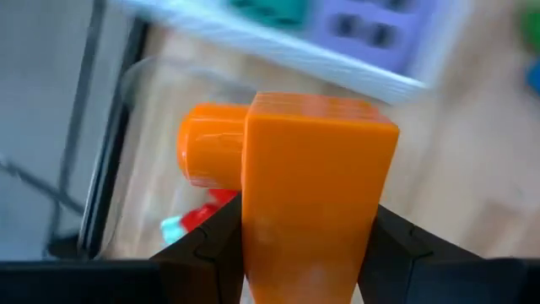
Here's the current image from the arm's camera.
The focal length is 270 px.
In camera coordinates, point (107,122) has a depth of 0.37 meters.
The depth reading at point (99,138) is 0.38 meters.
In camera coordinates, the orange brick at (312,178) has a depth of 0.07 meters.
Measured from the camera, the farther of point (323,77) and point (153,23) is point (153,23).
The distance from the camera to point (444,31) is 0.25 meters.
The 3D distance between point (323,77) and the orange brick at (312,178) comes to 0.22 meters.
